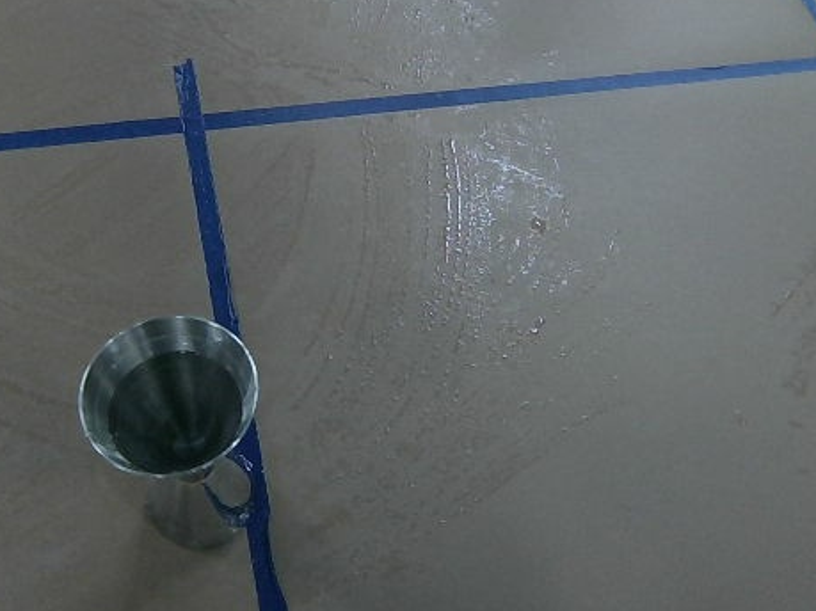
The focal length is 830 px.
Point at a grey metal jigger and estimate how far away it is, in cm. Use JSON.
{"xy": [169, 389], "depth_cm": 25.3}
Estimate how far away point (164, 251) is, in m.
0.375
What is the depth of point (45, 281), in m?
0.358
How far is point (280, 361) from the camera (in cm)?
36.0
